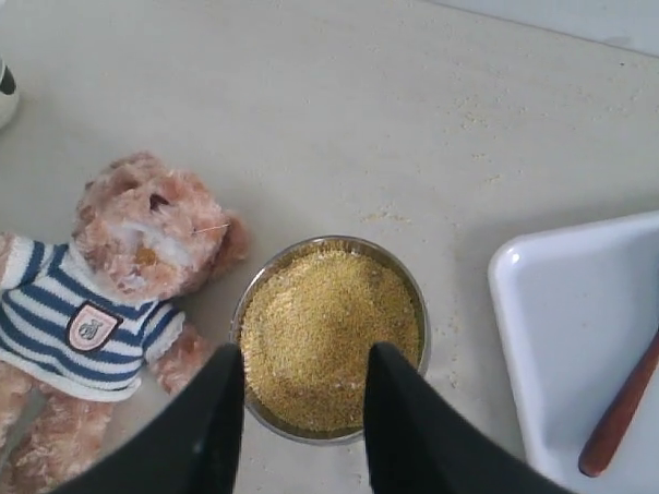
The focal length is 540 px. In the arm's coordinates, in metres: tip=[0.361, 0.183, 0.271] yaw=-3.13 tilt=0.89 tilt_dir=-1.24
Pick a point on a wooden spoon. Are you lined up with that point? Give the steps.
Wooden spoon: at (597, 455)
Going straight down, the gripper lands at: (448, 473)
Gap right in the picture ≈ 0.089 m
Gap up in the picture ≈ 0.009 m
Picture right, in the arm's axes = (cos(yaw), sin(yaw)) = (cos(-3.13), sin(-3.13)) = (-1.000, -0.012)
Picture up, in the arm's axes = (-sin(yaw), cos(yaw)) = (0.012, -1.000)
Move = gap right · picture right + gap up · picture up = 0.089 · (-1.000, -0.012) + 0.009 · (0.012, -1.000) = (-0.089, -0.010) m
Target = tip + move = (0.361, 0.183) + (-0.089, -0.010) = (0.272, 0.173) m
Distance to move = √((-0.089)² + (-0.010)²) = 0.090 m
Lined up (within 0.02 m)? 0.090 ≥ 0.02, so no
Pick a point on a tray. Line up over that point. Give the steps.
Tray: at (575, 289)
Going straight down, the gripper lands at: (448, 473)
Gap right in the picture ≈ 0.098 m
Gap up in the picture ≈ 0.117 m
Picture right, in the arm's axes = (cos(yaw), sin(yaw)) = (cos(-3.13), sin(-3.13)) = (-1.000, -0.012)
Picture up, in the arm's axes = (-sin(yaw), cos(yaw)) = (0.012, -1.000)
Move = gap right · picture right + gap up · picture up = 0.098 · (-1.000, -0.012) + 0.117 · (0.012, -1.000) = (-0.097, -0.118) m
Target = tip + move = (0.361, 0.183) + (-0.097, -0.118) = (0.264, 0.065) m
Distance to move = √((-0.097)² + (-0.118)²) = 0.153 m
Lined up before the move (within 0.02 m)? 0.153 ≥ 0.02, so no
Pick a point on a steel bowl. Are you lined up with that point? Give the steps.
Steel bowl: at (349, 244)
Going straight down, the gripper lands at: (448, 473)
Gap right in the picture ≈ -0.046 m
Gap up in the picture ≈ 0.147 m
Picture right, in the arm's axes = (cos(yaw), sin(yaw)) = (cos(-3.13), sin(-3.13)) = (-1.000, -0.012)
Picture up, in the arm's axes = (-sin(yaw), cos(yaw)) = (0.012, -1.000)
Move = gap right · picture right + gap up · picture up = -0.046 · (-1.000, -0.012) + 0.147 · (0.012, -1.000) = (0.048, -0.146) m
Target = tip + move = (0.361, 0.183) + (0.048, -0.146) = (0.409, 0.037) m
Distance to move = √(0.048² + (-0.146)²) = 0.154 m
Lined up (within 0.02 m)? 0.154 ≥ 0.02, so no
